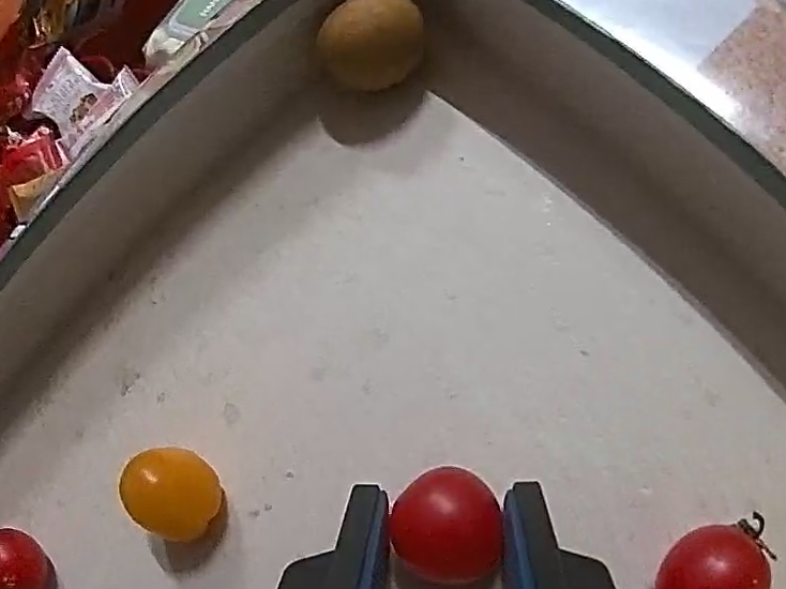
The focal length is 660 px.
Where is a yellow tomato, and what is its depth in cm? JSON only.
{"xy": [171, 492], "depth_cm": 12.6}
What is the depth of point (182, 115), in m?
0.144
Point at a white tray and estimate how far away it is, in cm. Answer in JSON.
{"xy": [673, 125], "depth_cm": 11.8}
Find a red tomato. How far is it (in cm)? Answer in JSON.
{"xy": [444, 524], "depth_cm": 11.0}
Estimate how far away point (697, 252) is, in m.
0.135
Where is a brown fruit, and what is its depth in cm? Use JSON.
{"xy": [369, 36], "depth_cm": 14.1}
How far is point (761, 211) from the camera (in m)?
0.113
